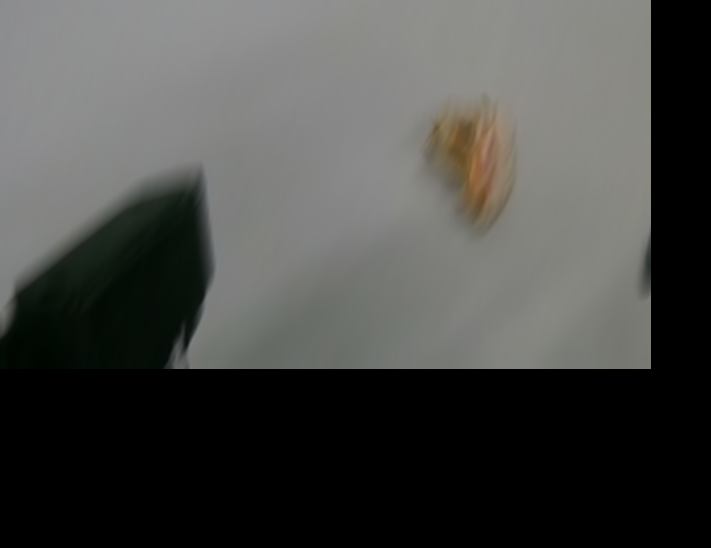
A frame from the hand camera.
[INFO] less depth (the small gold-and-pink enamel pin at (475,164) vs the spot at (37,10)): The small gold-and-pink enamel pin at (475,164).
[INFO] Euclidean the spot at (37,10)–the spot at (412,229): 16 centimeters.
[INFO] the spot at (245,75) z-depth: 18 centimeters.
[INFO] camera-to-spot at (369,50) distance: 18 centimeters.
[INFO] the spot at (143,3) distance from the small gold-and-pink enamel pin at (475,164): 14 centimeters.
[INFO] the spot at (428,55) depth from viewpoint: 18 centimeters.
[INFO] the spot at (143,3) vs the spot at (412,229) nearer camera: The spot at (412,229).
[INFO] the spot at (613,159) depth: 16 centimeters.
